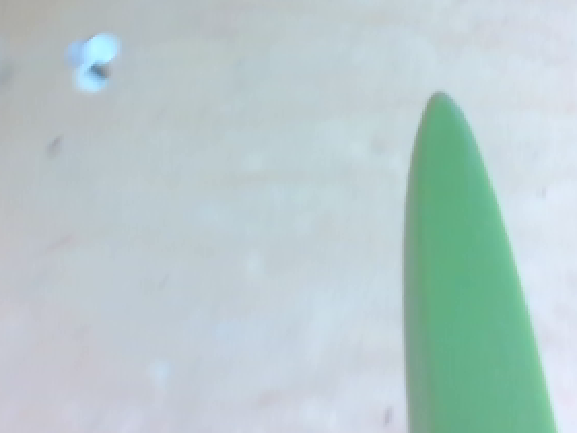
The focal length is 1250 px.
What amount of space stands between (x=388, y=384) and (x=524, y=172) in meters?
0.074

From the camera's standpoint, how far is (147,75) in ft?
1.197

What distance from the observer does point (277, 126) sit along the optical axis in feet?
1.201

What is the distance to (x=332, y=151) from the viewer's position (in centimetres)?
36.7

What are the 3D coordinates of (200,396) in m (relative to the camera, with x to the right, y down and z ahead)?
(-0.026, 0.053, 0.369)

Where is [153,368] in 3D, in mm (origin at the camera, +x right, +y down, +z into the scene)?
(-40, 44, 369)

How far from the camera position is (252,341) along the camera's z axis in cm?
36.9

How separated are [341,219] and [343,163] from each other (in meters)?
0.016

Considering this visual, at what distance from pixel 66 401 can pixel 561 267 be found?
5.90 inches

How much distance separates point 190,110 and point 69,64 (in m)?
0.038

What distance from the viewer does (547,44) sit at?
1.203 ft

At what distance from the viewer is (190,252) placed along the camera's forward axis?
36.7 cm

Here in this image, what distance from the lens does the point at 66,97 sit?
36.5cm

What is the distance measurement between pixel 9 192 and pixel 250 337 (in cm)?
8.3

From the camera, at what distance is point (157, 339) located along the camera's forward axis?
36.8cm

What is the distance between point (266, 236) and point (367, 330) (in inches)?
1.59

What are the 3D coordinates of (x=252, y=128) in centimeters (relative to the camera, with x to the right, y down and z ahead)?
(-1.1, -2.6, 36.6)

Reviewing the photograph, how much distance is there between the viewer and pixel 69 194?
1.201 feet
